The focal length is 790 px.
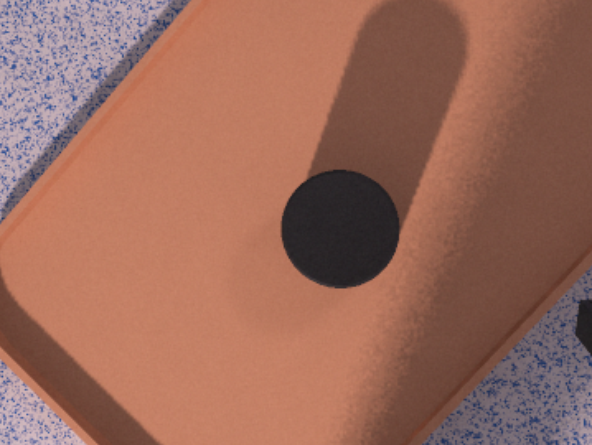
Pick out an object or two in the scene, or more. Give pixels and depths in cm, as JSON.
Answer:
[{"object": "tray", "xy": [401, 66], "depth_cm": 33.1}, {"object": "cylinder", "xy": [340, 228], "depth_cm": 29.9}]

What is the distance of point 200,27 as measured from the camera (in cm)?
34.1

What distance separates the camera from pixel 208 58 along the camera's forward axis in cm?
34.1

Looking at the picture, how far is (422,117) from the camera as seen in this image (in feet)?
1.085

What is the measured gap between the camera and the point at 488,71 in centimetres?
32.7

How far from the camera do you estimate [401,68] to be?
0.331 m

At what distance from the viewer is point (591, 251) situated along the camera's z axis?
0.316 m

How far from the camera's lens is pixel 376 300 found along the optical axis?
1.102 feet
